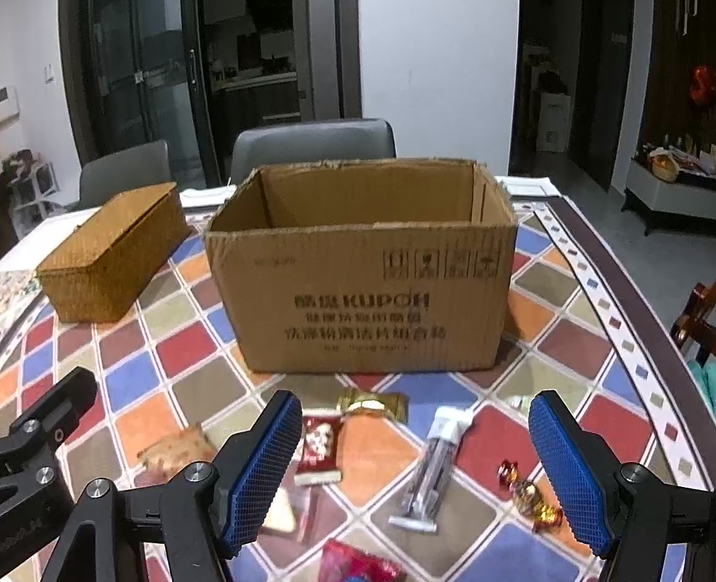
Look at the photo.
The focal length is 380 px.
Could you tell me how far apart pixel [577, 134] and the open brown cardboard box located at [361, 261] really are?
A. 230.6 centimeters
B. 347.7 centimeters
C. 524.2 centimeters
B.
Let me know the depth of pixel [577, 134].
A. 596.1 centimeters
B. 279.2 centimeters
B.
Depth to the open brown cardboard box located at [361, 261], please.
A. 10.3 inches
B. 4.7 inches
A.
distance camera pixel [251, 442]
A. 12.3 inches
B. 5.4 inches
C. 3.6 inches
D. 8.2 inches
C.
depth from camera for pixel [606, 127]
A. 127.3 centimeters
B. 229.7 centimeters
B.
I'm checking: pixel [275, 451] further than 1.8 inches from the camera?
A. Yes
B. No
A.
